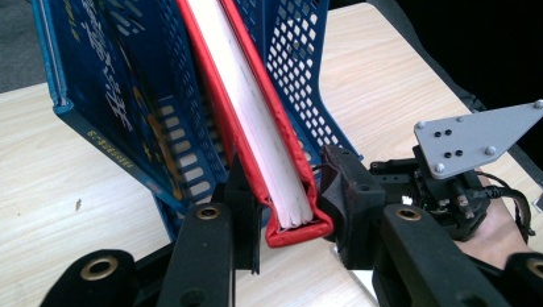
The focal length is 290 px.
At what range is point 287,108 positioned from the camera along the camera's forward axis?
0.492m

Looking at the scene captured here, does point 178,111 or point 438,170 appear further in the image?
point 178,111

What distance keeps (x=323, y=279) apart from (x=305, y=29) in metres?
0.333

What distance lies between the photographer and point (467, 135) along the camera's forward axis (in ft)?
0.668

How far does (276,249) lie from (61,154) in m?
0.333

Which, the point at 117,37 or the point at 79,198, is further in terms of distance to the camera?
the point at 79,198

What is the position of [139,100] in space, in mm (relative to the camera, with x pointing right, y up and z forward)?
(-127, 50, 272)

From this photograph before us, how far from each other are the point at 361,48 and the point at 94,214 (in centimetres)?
56.6

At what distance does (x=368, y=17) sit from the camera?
0.647 metres

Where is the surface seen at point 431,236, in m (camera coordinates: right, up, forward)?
(0.035, -0.018, 0.063)

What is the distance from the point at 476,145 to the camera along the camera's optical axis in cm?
19.6

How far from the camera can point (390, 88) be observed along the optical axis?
1.835 feet

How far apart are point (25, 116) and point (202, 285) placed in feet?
1.692

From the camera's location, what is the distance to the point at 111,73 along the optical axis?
20.7 centimetres

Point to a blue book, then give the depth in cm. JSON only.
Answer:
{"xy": [88, 96], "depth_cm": 14.1}

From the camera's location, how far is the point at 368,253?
0.268 feet

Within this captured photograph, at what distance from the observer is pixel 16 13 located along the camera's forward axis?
4.130ft

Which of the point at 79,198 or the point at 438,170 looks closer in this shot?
the point at 438,170
